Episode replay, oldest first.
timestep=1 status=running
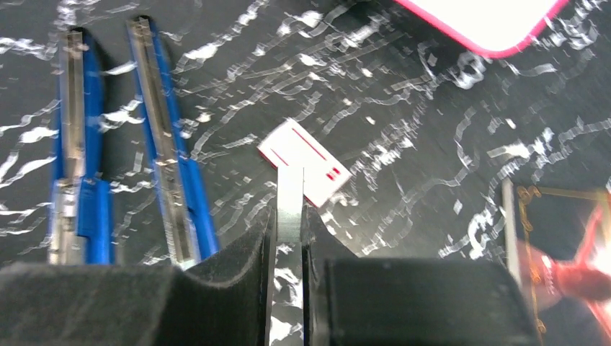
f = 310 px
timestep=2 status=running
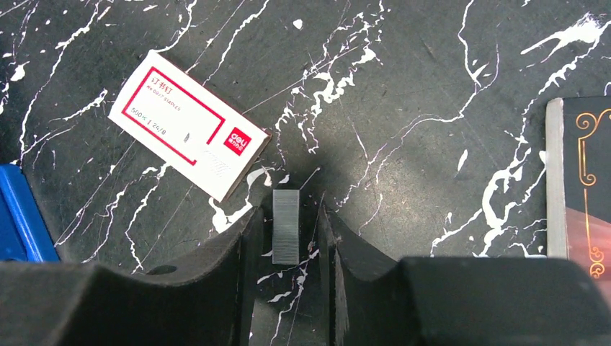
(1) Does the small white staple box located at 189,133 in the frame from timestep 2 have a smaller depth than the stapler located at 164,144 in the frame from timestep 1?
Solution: yes
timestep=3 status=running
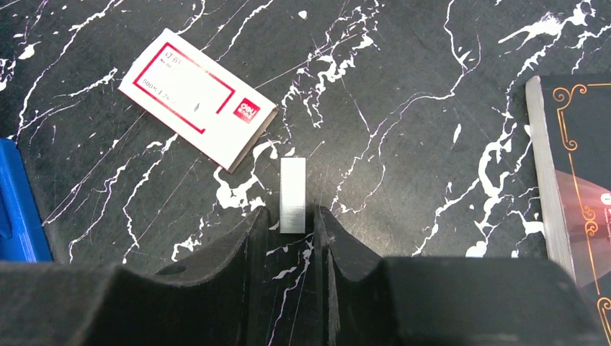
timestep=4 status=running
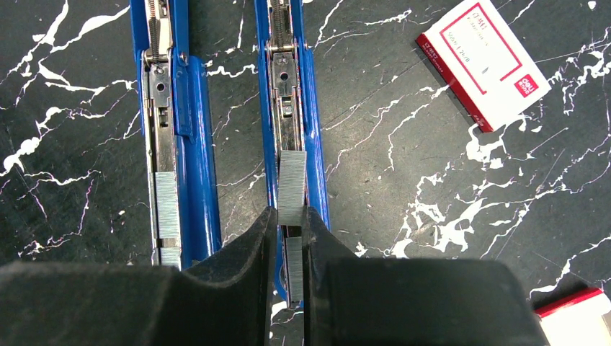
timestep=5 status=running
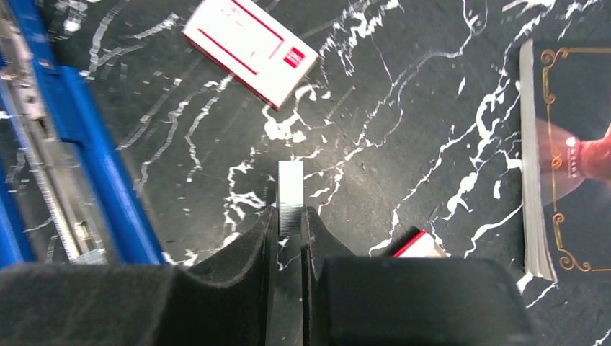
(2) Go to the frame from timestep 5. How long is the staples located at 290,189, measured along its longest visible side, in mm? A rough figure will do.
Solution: roughly 36 millimetres
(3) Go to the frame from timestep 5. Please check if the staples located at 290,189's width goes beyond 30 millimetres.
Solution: no
